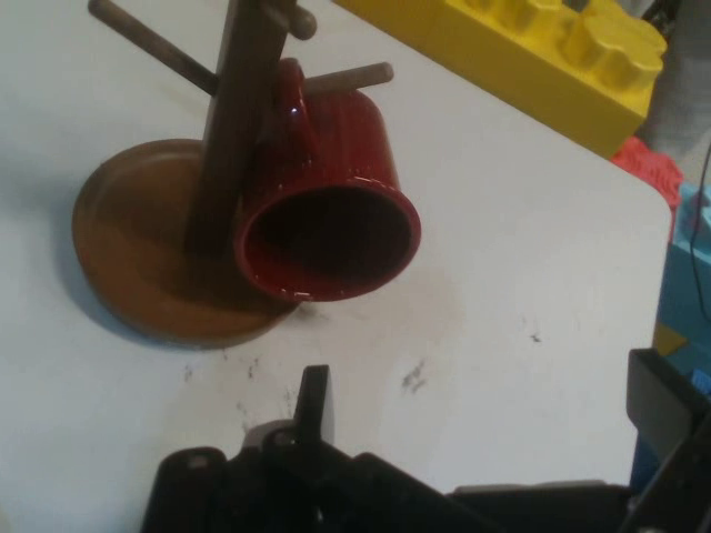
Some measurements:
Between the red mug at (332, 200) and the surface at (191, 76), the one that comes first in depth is the surface at (191, 76).
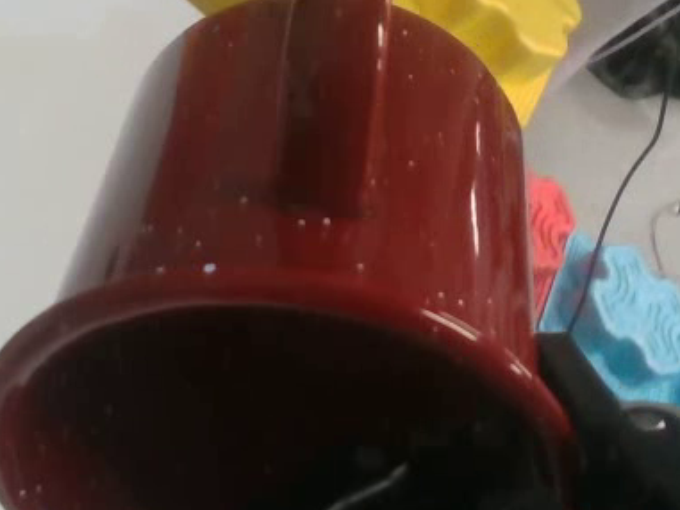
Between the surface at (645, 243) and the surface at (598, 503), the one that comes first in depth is the surface at (598, 503).
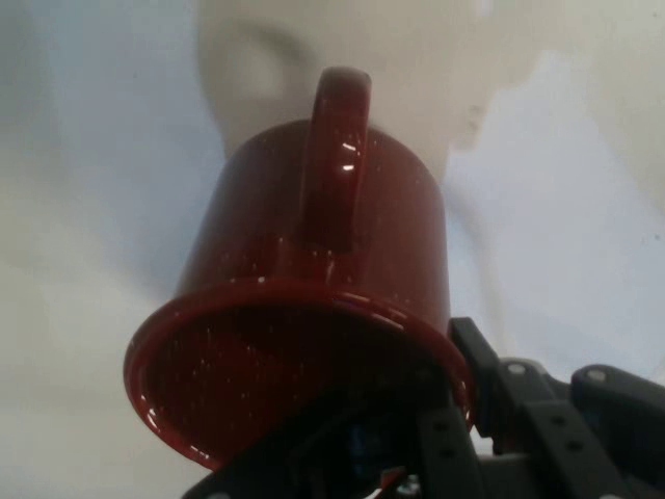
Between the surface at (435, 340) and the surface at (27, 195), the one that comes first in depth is the surface at (435, 340).
